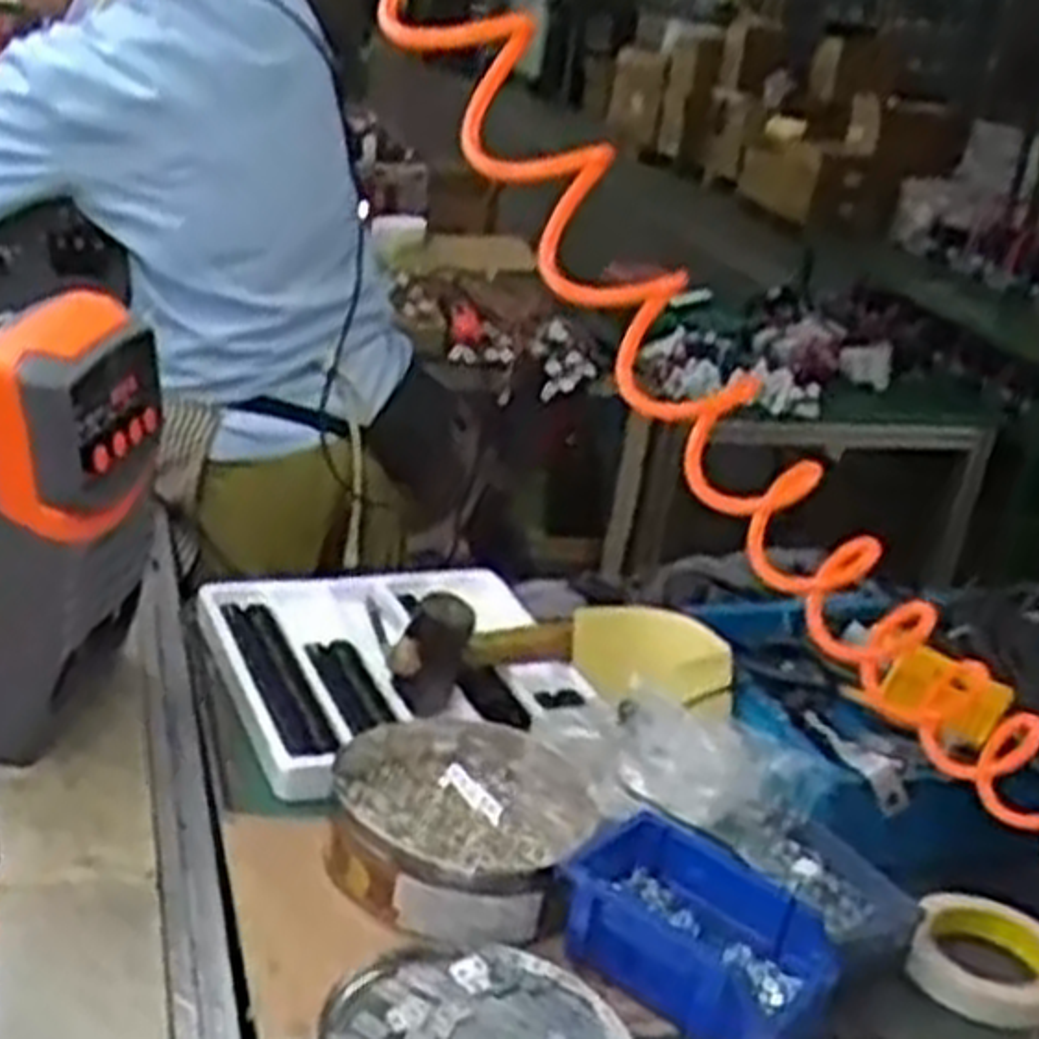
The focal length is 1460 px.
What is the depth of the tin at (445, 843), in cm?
104.2
